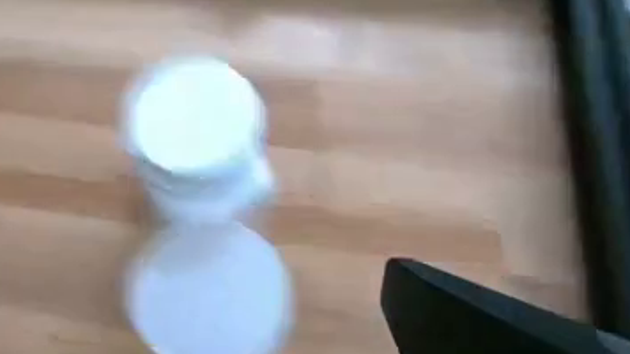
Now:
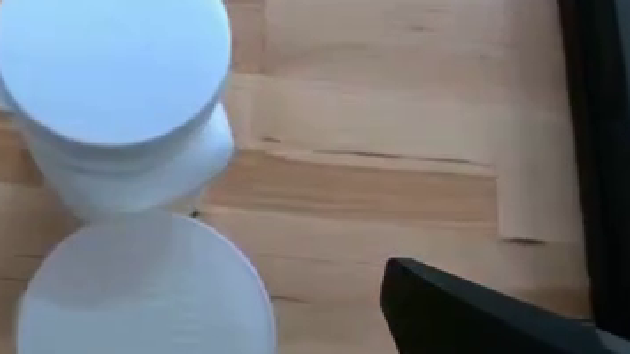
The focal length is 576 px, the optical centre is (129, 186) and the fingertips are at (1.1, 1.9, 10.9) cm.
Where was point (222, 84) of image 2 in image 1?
[257, 141]
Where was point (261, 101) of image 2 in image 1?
[312, 171]
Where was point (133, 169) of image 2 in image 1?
[204, 193]
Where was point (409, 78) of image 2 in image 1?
[429, 155]
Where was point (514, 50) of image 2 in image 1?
[517, 133]
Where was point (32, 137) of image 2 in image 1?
[143, 171]
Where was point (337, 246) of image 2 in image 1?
[368, 276]
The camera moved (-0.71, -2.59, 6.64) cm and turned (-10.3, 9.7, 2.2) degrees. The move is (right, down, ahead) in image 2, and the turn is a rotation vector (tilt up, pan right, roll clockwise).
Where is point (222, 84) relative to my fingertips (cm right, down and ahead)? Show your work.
In image 1: (257, 141)
Lens distortion: small
With the camera's turn undone = (257, 141) rotated by (10.3, -9.7, -2.2) degrees = (156, 33)
Parallax in x = 156 − 222 = -66 px
Pixels from centre = 156 − 129 = 27 px
Depth = (focal length × move right − pixels from centre × move ahead) ÷ parallax = (576 × (-0.71) − 27 × 6.64) ÷ (-66) = (-408.96 − 179.28) ÷ (-66) = -588.24 ÷ (-66) = 8.9 cm
Right of the camera = (x − centre x) × depth ÷ focal length = (222 − 129) × 8.9 ÷ 576 = 1.4 cm
Down from the camera = (y − centre y) × depth ÷ focal length = (84 − 186) × 8.9 ÷ 576 = -1.6 cm
From the fingertips = (right, down, depth) − fingertips = (1.4, -1.6, 8.9) − (1.1, 1.9, 10.9) = (0.3, -3.5, -2.0) cm
If I closed now, would that point be between the fingertips? no
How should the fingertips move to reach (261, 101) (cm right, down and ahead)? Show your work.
In image 1: (312, 171)
Lens distortion: small
With the camera's turn undone = (312, 171) rotated by (10.3, -9.7, -2.2) degrees = (209, 63)
Parallax in x = 209 − 261 = -52 px
Pixels from centre = 209 − 129 = 80 px
Depth = (focal length × move right − pixels from centre × move ahead) ÷ parallax = (576 × (-0.71) − 80 × 6.64) ÷ (-52) = (-408.96 − 531.2) ÷ (-52) = -940.16 ÷ (-52) = 18.1 cm
Right of the camera = (x − centre x) × depth ÷ focal length = (261 − 129) × 18.1 ÷ 576 = 4.1 cm
Down from the camera = (y − centre y) × depth ÷ focal length = (101 − 186) × 18.1 ÷ 576 = -2.7 cm
From the fingertips = (right, down, depth) − fingertips = (4.1, -2.7, 18.1) − (1.1, 1.9, 10.9) = (3.0, -4.6, 7.2) cm
If I closed now, would that point be between the fingertips? no
